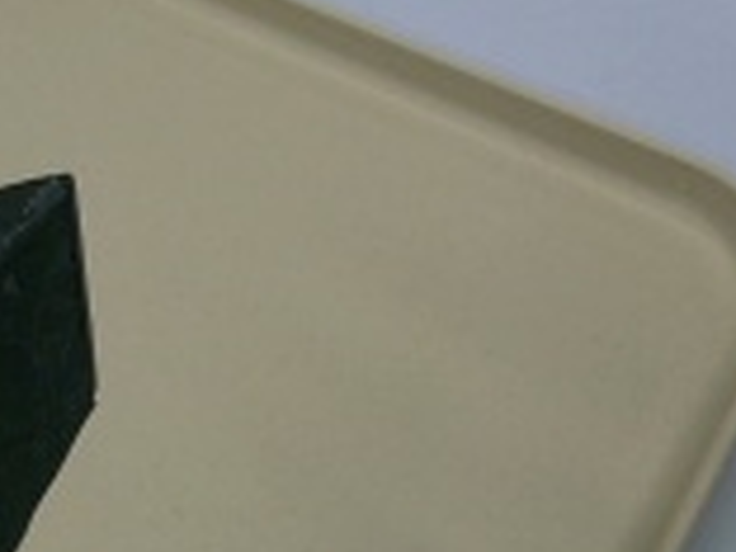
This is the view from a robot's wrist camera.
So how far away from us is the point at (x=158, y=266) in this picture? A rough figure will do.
Roughly 21cm.
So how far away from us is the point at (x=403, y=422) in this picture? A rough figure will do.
Roughly 19cm.
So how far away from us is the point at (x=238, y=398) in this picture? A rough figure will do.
Roughly 19cm.
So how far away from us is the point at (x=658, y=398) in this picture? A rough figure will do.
Roughly 19cm.
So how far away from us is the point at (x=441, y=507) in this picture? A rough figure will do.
Roughly 18cm.
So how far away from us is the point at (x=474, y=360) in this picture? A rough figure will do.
Roughly 20cm.
